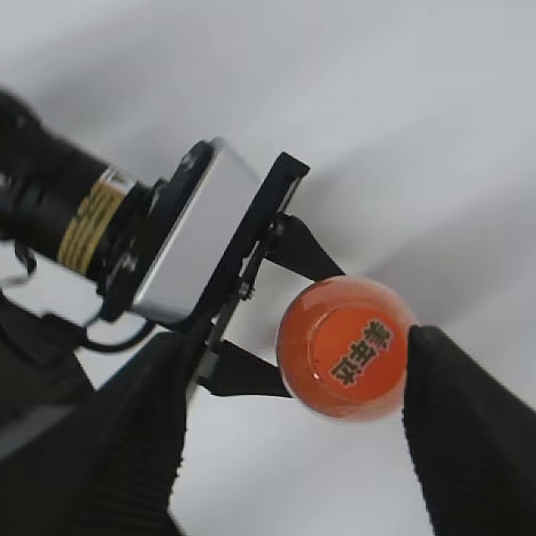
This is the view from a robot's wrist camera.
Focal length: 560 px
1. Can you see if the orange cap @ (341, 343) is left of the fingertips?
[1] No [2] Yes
[1] No
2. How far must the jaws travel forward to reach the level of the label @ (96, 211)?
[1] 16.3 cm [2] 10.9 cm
[1] 16.3 cm
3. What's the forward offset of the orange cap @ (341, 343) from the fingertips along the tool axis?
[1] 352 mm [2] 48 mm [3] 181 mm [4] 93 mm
[2] 48 mm
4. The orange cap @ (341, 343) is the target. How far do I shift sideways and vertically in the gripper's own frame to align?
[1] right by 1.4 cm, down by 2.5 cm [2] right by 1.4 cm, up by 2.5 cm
[1] right by 1.4 cm, down by 2.5 cm
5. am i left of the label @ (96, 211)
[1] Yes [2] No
[2] No
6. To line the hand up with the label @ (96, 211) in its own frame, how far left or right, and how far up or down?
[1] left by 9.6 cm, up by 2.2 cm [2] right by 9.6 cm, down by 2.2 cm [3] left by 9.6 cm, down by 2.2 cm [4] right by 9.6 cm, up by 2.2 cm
[3] left by 9.6 cm, down by 2.2 cm
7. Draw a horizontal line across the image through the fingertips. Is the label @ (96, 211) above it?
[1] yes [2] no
[1] yes
